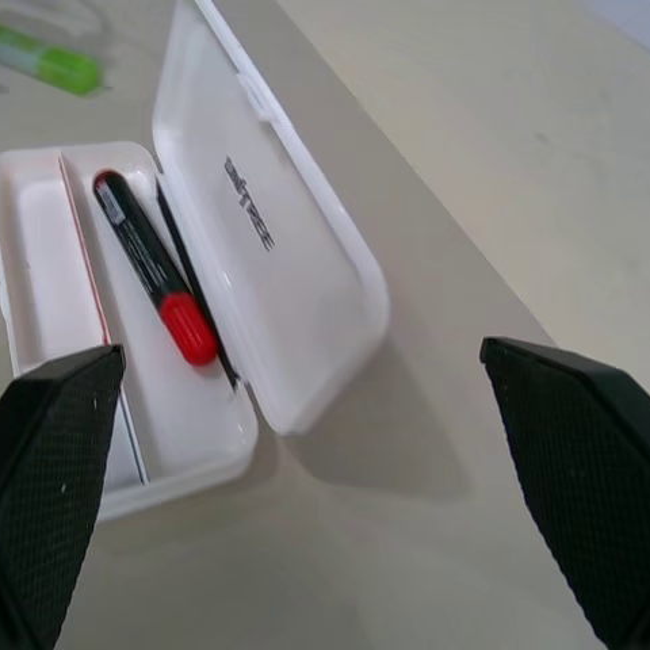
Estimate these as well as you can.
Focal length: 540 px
If the red marker at pixel [178, 308] were mistakenly moved to exactly where the green highlighter at pixel [69, 71] is, would it shift to the left or right? left
Suppose the red marker at pixel [178, 308] is moved to where the green highlighter at pixel [69, 71] now sits. Which way does it go in the image, left or right? left
